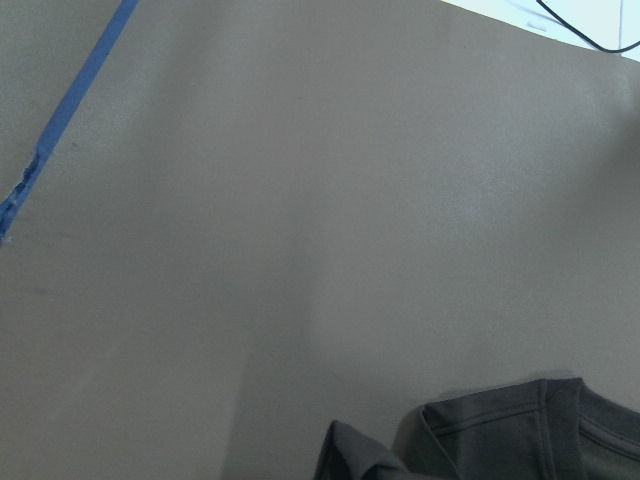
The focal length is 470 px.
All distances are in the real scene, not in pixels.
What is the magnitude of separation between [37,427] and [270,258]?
13.2 centimetres

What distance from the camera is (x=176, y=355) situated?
227 mm

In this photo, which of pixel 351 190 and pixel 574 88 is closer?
pixel 351 190

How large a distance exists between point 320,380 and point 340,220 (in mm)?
88

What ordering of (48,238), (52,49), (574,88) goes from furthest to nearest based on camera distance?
(574,88), (52,49), (48,238)

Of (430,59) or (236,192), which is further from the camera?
(430,59)

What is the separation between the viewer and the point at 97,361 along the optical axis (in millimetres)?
221

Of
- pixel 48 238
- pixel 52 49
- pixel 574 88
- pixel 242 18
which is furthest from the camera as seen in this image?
pixel 574 88

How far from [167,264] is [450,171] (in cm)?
17.4

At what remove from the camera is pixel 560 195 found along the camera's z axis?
0.291m

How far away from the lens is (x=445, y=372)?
0.244m

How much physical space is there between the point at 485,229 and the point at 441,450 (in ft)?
0.412

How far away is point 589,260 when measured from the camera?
27.9 cm

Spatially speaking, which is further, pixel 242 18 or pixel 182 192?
pixel 242 18

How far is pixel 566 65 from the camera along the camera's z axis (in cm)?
32.9

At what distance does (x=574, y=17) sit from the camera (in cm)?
49.8

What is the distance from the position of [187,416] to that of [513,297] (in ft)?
0.606

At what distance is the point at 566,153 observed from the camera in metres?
0.303

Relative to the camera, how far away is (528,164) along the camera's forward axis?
296mm

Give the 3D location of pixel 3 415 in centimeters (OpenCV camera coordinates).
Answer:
(-14.3, 7.8, 20.8)

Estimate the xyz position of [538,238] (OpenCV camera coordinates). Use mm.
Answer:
(131, -3, 279)

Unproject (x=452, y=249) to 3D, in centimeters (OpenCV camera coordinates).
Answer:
(7.6, 0.4, 26.8)

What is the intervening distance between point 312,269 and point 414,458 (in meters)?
0.107
